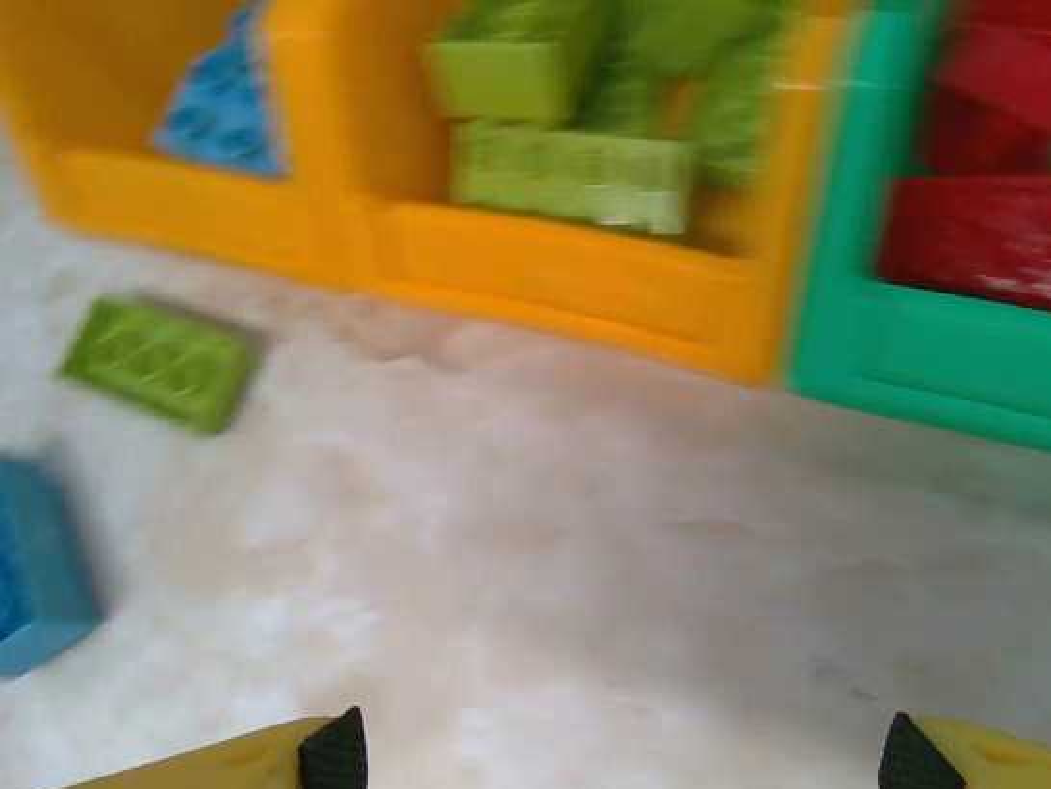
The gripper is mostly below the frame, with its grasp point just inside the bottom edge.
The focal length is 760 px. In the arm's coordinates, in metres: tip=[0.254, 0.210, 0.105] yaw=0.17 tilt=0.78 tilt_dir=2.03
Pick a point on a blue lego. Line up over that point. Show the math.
Blue lego: at (49, 610)
Where the gripper would land: (726, 726)
Error right in the picture ≈ -0.190 m
Error up in the picture ≈ 0.030 m
Picture right, in the arm's axes = (cos(yaw), sin(yaw)) = (cos(0.17), sin(0.17)) = (0.986, 0.169)
Picture up, in the arm's axes = (-sin(yaw), cos(yaw)) = (-0.169, 0.986)
Move = error right × picture right + error up × picture up = -0.190 × (0.986, 0.169) + 0.030 × (-0.169, 0.986) = (-0.192, -0.003) m
New position = tip + move = (0.254, 0.210) + (-0.192, -0.003) = (0.062, 0.207) m
Length of the move = √((-0.192)² + (-0.003)²) = 0.192 m
Lined up before the move (within 0.02 m)? 0.192 ≥ 0.02, so no
